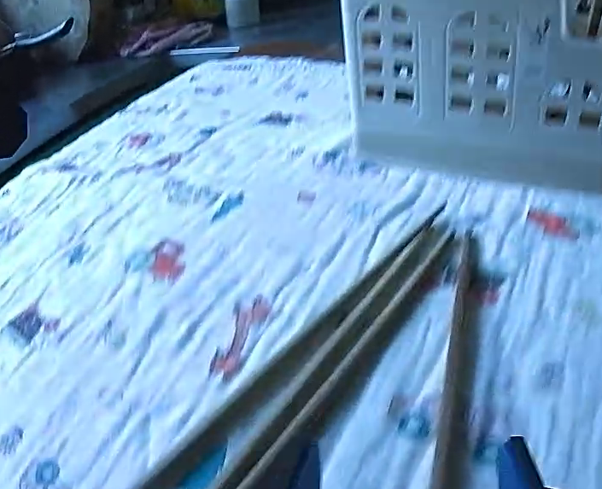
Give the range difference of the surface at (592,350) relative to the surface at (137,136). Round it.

-12 inches.

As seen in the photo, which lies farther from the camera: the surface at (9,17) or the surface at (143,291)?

The surface at (9,17).

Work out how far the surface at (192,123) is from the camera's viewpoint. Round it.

20 inches.

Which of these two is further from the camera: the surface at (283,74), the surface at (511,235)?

The surface at (283,74).

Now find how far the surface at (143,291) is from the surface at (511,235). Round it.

8 inches.

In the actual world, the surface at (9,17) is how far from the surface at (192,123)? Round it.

33 inches.

